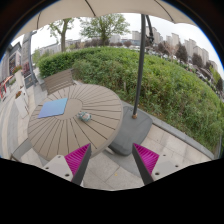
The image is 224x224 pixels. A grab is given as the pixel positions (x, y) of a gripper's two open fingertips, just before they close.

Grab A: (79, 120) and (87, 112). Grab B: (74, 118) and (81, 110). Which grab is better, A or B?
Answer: A

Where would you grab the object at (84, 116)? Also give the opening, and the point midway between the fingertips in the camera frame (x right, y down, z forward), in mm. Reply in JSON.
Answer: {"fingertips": [[81, 122], [89, 112]], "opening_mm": 88, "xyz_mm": [-167, 34, 525]}

